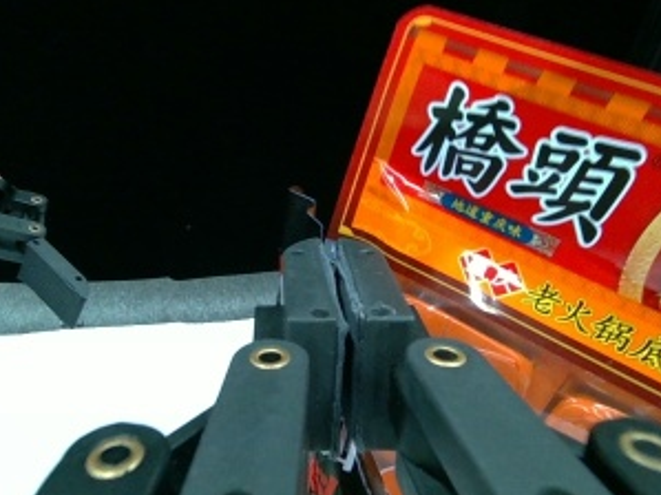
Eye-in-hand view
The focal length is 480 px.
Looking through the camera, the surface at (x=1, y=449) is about 27 centimetres away.
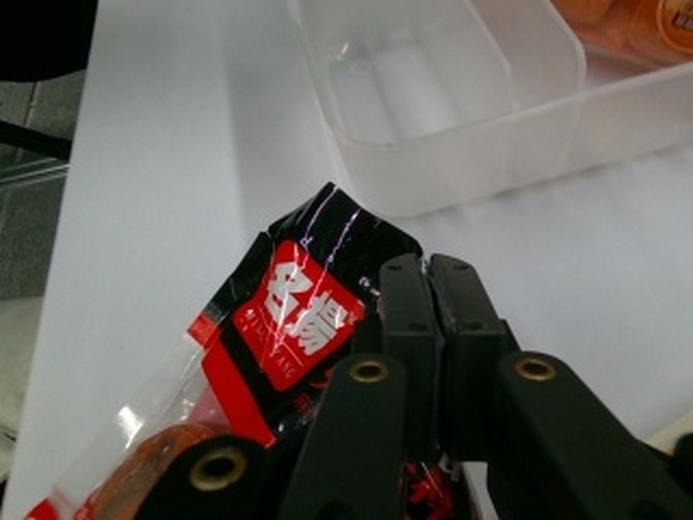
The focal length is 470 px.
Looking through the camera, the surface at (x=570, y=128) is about 16 centimetres away.
